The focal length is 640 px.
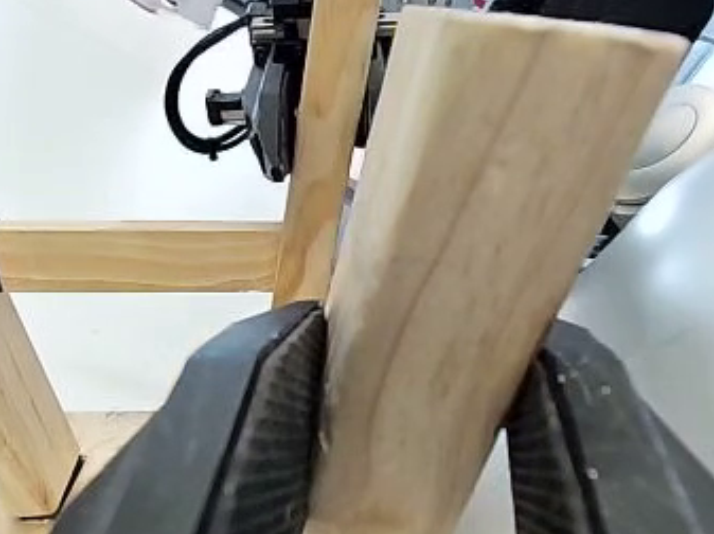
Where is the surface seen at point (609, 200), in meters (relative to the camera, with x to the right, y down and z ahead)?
(0.030, -0.008, 0.074)

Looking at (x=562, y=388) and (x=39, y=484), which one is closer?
(x=562, y=388)

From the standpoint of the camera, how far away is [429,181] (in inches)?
2.84

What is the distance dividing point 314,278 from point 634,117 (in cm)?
15.9

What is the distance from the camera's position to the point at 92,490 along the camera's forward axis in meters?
0.063

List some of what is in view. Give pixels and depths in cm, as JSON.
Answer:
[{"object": "crossbar", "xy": [132, 257], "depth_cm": 21.6}]

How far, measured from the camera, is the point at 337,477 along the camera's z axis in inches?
3.52

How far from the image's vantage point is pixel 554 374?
7.5cm

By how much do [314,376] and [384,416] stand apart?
1.1cm

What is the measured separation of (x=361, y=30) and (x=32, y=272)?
0.126m

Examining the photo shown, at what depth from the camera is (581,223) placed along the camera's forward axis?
7.3cm

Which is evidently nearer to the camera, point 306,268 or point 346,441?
point 346,441

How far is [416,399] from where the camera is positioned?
0.271 feet

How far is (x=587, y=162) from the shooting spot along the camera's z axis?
70 mm

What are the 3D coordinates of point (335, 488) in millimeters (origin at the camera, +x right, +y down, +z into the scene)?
(-3, 31, 90)

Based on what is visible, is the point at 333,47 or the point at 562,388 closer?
the point at 562,388

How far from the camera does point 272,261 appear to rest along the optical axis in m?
0.223
